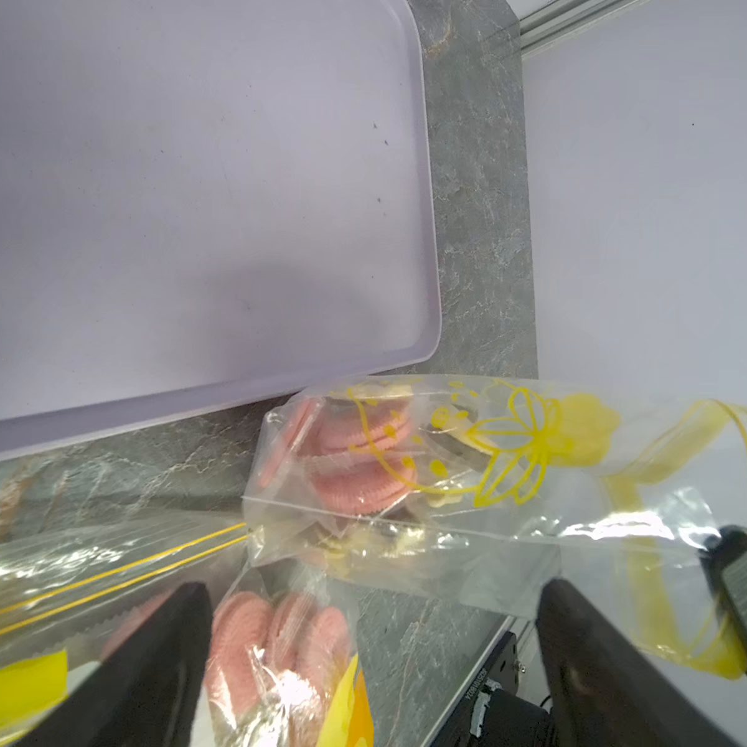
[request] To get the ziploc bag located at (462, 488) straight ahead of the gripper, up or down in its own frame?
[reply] down
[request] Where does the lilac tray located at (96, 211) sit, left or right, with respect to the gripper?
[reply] left
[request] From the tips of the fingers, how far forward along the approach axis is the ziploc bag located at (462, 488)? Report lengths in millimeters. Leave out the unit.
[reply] 59
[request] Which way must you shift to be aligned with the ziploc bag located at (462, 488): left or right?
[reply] right
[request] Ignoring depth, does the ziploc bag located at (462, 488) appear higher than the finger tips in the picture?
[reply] yes
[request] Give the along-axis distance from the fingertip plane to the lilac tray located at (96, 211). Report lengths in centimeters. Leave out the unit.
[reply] 11.4
